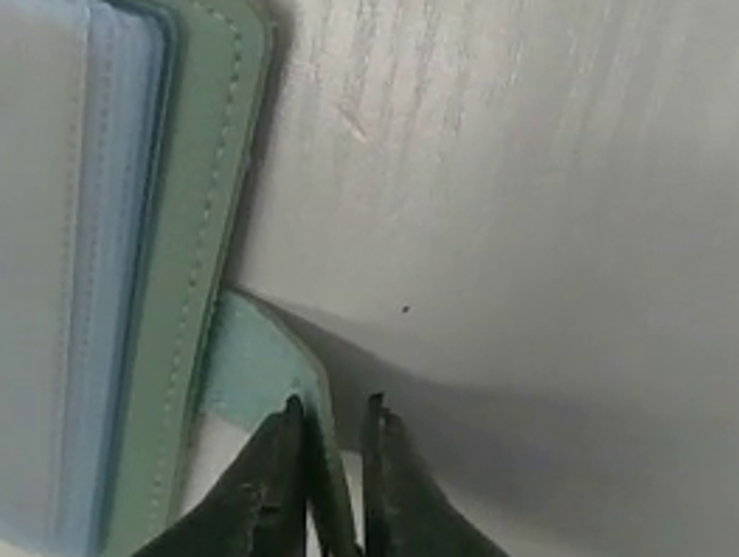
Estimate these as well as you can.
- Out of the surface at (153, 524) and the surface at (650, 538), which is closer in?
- the surface at (650, 538)
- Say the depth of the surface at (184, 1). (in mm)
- 132 mm
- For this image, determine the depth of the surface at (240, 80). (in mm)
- 135 mm
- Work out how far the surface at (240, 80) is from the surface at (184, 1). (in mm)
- 11 mm
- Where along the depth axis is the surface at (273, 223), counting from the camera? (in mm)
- 146 mm
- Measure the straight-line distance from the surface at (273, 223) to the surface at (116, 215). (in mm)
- 21 mm
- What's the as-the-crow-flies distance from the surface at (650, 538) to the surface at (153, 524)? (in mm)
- 77 mm
